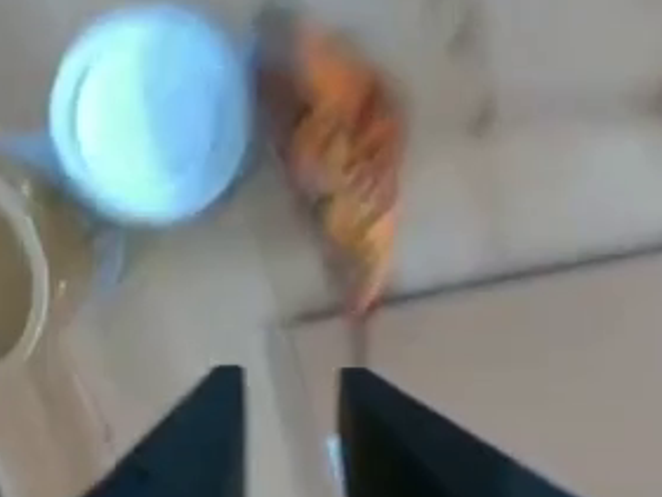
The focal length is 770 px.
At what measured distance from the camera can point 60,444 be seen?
296 mm

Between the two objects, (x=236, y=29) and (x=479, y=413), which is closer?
(x=236, y=29)

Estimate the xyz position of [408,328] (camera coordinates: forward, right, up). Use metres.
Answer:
(0.276, 0.026, -0.029)

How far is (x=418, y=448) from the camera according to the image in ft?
0.258

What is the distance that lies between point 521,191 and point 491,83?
37 mm

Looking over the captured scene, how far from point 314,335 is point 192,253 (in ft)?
0.177

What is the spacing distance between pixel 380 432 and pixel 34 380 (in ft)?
0.797

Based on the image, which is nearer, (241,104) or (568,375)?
(241,104)

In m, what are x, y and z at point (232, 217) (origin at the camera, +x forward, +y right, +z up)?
(0.273, -0.036, 0.011)

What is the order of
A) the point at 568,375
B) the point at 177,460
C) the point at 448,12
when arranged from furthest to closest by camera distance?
the point at 568,375
the point at 448,12
the point at 177,460

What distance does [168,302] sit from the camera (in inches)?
11.06

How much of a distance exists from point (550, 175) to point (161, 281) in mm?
140

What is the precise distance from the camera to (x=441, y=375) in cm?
28.0

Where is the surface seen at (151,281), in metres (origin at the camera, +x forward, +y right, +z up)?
(0.279, -0.067, -0.012)

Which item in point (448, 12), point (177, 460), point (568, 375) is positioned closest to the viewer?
point (177, 460)

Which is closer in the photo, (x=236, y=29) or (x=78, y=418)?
(x=236, y=29)

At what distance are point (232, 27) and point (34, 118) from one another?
0.262 ft

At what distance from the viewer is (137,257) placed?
0.910ft

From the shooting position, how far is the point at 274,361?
28.4 centimetres

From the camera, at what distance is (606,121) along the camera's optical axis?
260 mm

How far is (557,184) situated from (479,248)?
0.106 feet

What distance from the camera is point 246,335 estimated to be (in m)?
0.282

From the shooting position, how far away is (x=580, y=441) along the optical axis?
283mm
